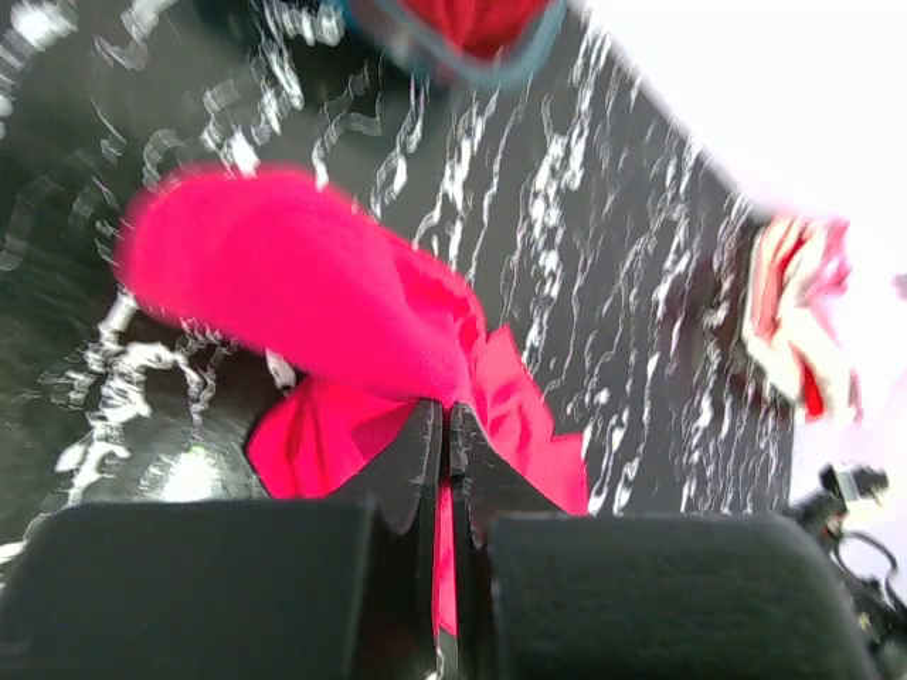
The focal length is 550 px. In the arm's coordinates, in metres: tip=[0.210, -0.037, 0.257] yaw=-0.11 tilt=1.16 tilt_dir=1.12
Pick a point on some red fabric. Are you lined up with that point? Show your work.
Red fabric: at (486, 27)
Where the gripper would land if it went straight down: (212, 430)
Gap right in the picture ≈ 0.158 m
Gap up in the picture ≈ 0.316 m
Picture right, in the arm's axes = (cos(yaw), sin(yaw)) = (cos(-0.11), sin(-0.11)) = (0.994, -0.110)
Picture up, in the arm's axes = (-sin(yaw), cos(yaw)) = (0.110, 0.994)
Move = gap right · picture right + gap up · picture up = 0.158 · (0.994, -0.110) + 0.316 · (0.110, 0.994) = (0.192, 0.297) m
Target = tip + move = (0.210, -0.037) + (0.192, 0.297) = (0.402, 0.260) m
Distance to move = √(0.192² + 0.297²) = 0.354 m
Lined up (within 0.02 m)? 0.354 ≥ 0.02, so no
